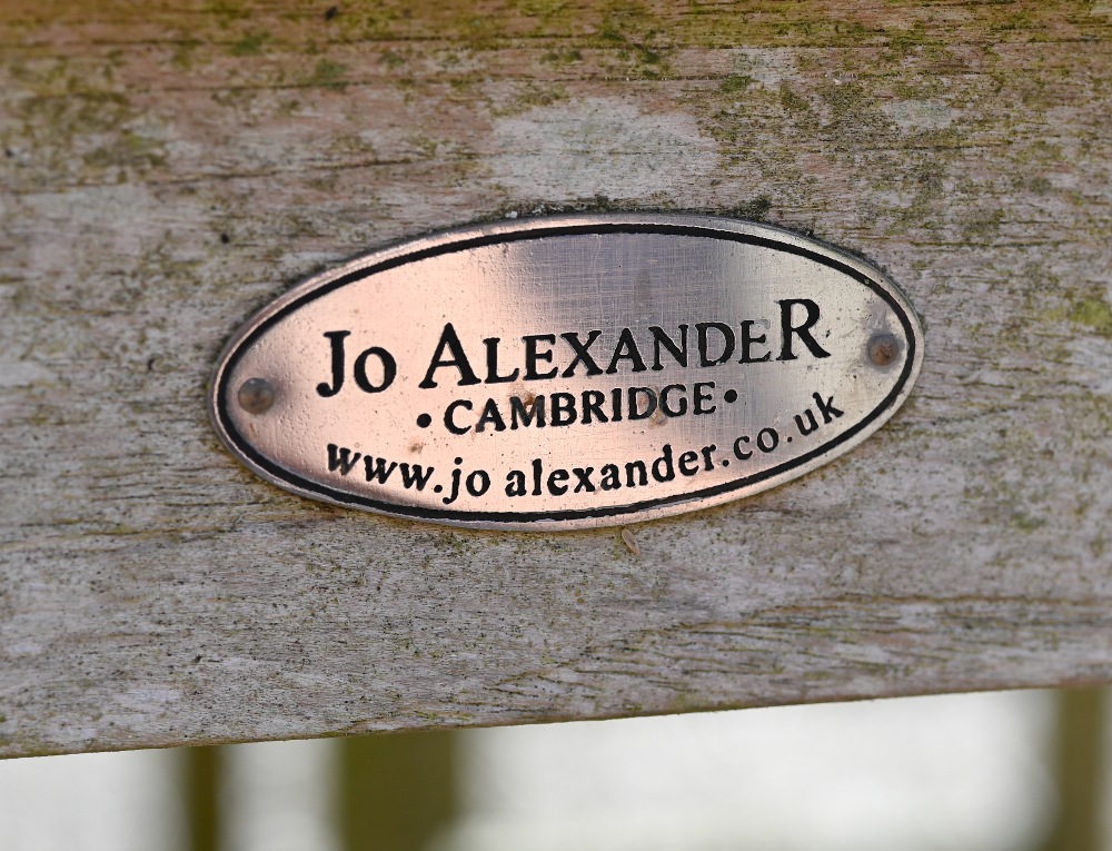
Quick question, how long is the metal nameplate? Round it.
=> approximately 6 cm
